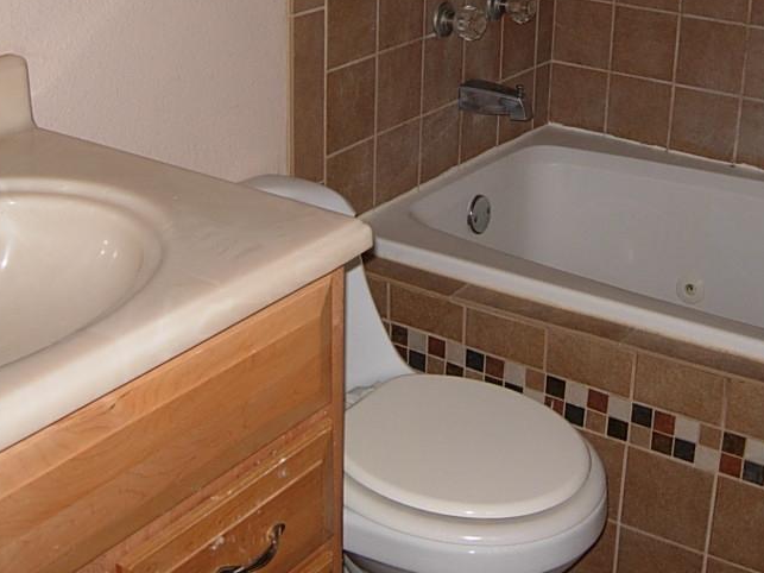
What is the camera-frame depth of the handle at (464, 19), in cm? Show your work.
Edge pixels: (432, 18), (488, 25)
Physical size across the line of sight ≈ 10.9 cm
Size in the image = √((488 - 432)² + (25 - 18)²) = 56 px
Focal length ≈ 1260 px
Depth = focal length × physical size / size in the image = 1260 × 10.9 / 56 = 245.2 cm
